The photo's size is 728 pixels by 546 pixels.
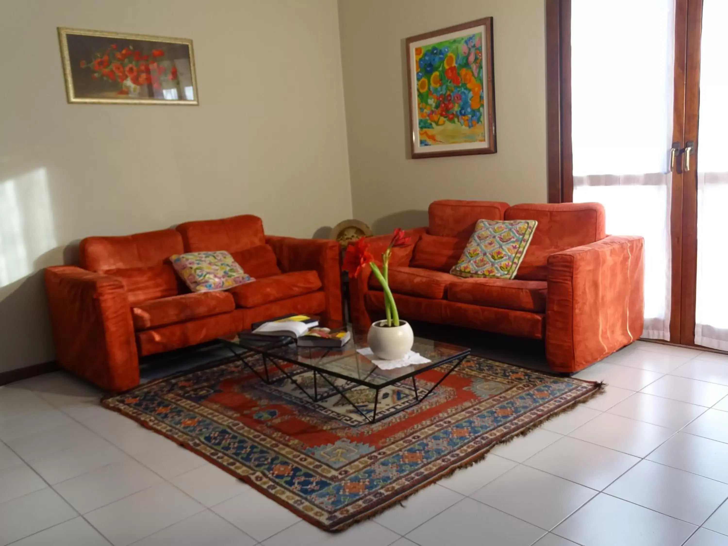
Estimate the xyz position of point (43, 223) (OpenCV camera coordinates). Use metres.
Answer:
(-2.05, -0.31, 4.10)

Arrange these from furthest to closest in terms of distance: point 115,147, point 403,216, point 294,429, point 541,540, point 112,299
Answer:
point 403,216
point 115,147
point 112,299
point 294,429
point 541,540

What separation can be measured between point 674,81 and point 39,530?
383 centimetres

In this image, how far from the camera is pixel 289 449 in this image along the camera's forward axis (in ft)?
8.95

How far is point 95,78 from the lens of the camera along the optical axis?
14.0 feet

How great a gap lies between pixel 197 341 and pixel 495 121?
2.57 metres

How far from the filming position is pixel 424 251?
4609 mm

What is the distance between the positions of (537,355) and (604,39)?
1998 mm

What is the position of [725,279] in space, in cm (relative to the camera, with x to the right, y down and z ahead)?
(204, 3, 363)

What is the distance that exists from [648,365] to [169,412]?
2.59 m

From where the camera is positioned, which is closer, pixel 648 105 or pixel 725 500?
pixel 725 500

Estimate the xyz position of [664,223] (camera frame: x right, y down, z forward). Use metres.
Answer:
(1.80, -0.29, 3.86)

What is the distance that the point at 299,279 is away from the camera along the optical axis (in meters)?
4.33

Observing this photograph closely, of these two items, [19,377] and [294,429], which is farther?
[19,377]

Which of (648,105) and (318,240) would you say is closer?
(648,105)

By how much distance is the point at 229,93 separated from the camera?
4973mm

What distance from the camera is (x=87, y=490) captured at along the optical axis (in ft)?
8.31

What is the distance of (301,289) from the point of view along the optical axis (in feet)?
14.2

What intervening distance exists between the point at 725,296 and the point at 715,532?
2014 millimetres

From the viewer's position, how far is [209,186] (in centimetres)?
490

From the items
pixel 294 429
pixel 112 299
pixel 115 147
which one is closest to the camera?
pixel 294 429

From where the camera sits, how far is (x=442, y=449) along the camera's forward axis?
8.66 feet

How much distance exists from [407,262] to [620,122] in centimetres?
169
